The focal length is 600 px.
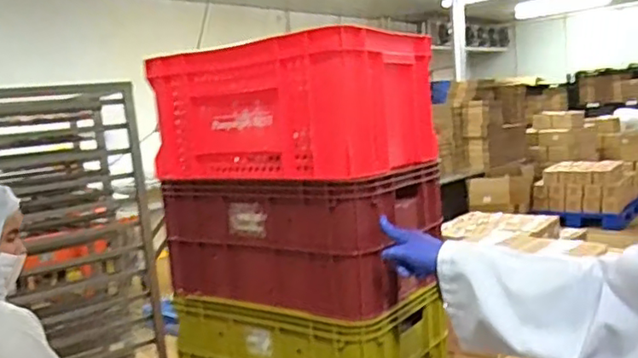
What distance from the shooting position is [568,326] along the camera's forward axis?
0.766m

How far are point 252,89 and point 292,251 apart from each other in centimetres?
30.9

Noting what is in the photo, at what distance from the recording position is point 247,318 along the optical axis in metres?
1.162

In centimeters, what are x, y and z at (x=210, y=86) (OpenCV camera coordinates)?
(-20.8, -17.7, 114.0)

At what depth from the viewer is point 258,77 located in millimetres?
1089

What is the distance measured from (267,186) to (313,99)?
197 mm

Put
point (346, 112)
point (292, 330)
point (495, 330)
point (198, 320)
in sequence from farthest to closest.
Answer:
point (198, 320)
point (292, 330)
point (346, 112)
point (495, 330)

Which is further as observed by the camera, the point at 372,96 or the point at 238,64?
the point at 238,64

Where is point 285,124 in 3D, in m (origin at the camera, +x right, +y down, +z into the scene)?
(-0.059, -0.096, 1.038)

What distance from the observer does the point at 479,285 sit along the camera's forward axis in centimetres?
84.0

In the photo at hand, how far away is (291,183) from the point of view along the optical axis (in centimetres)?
104.6

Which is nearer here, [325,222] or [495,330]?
[495,330]

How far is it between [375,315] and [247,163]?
0.365 m

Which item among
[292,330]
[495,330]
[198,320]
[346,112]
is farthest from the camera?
[198,320]

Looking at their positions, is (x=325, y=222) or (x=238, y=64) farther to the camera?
(x=238, y=64)

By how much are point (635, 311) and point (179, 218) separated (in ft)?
2.802

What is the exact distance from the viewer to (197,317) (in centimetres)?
122.8

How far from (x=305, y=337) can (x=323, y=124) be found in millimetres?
386

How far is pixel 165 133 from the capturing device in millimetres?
1270

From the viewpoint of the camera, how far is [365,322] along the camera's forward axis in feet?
3.312

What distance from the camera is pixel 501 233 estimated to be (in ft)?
8.169

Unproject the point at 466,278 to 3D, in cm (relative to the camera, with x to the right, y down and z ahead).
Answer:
(21.1, 14.2, 85.3)

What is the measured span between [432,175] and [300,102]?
1.112ft
